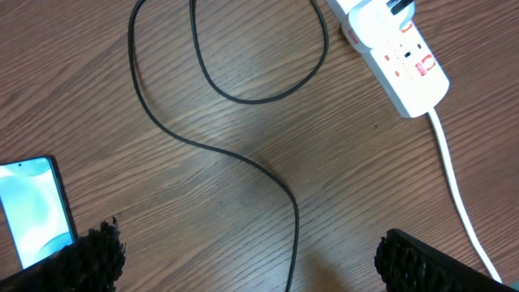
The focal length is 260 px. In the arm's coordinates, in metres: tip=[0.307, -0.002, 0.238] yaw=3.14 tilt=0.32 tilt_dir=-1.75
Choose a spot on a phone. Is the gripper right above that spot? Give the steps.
Phone: at (35, 205)
Spot straight below the gripper: (246, 150)
Offset right in the image ≈ -0.268 m
Offset up in the image ≈ -0.068 m
Image right, in the arm's axes = (cos(yaw), sin(yaw)) = (cos(3.14), sin(3.14)) = (-1.000, 0.002)
Image up, in the arm's axes = (-sin(yaw), cos(yaw)) = (-0.002, -1.000)
Move = offset right · image right + offset up · image up = -0.268 · (-1.000, 0.002) + (-0.068) · (-0.002, -1.000) = (0.268, 0.067) m
New position = tip + move = (0.307, -0.002) + (0.268, 0.067) = (0.575, 0.065) m
Length of the move = √(0.268² + 0.067²) = 0.276 m
Lined up (within 0.02 m)? 0.276 ≥ 0.02, so no
